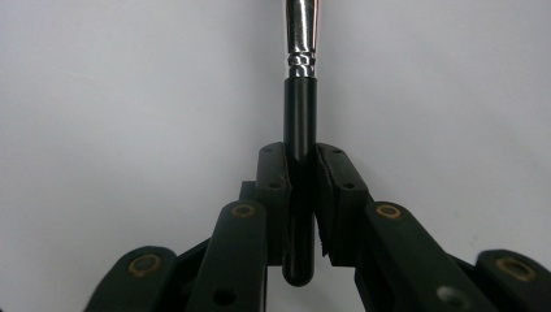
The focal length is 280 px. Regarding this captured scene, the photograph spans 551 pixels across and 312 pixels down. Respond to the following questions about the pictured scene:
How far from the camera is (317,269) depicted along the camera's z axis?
5.16 inches

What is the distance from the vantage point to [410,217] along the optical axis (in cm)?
6.8

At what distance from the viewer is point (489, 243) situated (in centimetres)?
13.3

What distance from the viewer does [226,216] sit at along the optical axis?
0.069m

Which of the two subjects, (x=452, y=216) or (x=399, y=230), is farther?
(x=452, y=216)

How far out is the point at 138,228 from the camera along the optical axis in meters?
0.130

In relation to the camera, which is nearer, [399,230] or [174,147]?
[399,230]

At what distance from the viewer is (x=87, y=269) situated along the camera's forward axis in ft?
0.425

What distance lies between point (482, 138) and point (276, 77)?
103mm

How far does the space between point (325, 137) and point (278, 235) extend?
6.9 centimetres

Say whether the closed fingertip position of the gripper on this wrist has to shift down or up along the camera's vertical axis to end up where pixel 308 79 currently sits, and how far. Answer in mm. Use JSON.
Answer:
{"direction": "up", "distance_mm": 32}

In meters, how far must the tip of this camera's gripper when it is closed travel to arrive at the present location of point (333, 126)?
0.036

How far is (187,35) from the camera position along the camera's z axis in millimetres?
133

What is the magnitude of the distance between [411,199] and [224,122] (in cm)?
9.5

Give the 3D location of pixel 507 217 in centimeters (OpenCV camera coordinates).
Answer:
(11.1, 2.9, 13.3)

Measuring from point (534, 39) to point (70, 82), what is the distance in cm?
22.3

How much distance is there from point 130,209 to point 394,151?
0.415 ft

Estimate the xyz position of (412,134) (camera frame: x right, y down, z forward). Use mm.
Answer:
(66, -11, 134)

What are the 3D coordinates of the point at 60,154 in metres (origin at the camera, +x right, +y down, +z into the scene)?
(-0.099, -0.001, 0.130)

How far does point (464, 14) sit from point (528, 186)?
0.088 m

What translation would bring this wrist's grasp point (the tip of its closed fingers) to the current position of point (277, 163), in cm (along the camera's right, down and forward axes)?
(-0.8, -0.6, -2.3)

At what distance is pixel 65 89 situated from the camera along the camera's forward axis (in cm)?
13.0

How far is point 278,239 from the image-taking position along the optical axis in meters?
0.075

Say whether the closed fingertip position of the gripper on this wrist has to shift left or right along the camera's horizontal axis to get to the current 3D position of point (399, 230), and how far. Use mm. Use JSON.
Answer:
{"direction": "right", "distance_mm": 19}

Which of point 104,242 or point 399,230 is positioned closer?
point 399,230
